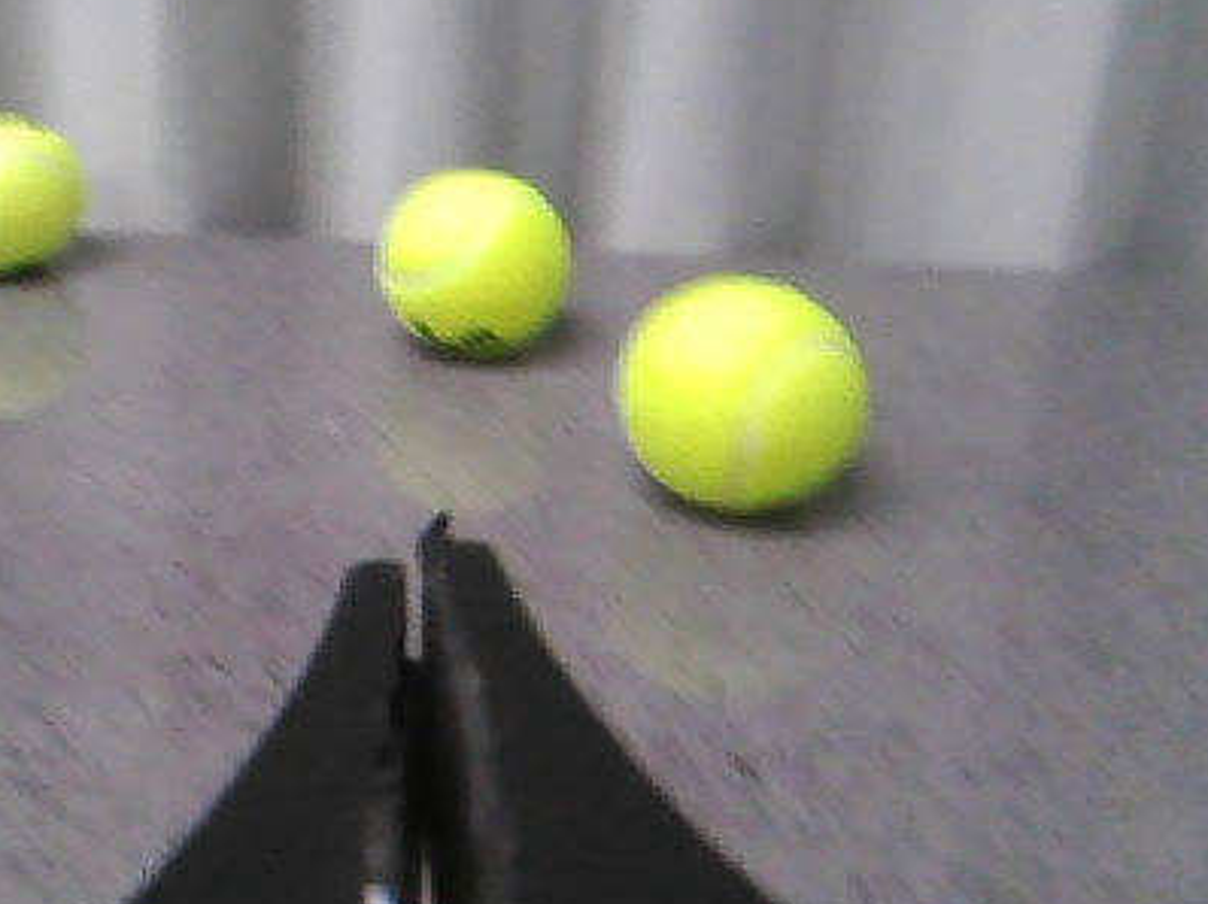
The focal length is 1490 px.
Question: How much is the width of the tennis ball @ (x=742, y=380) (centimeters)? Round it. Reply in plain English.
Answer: I'd say 7 cm.

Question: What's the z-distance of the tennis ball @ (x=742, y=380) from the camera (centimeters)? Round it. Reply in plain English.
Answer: The depth is 41 cm.

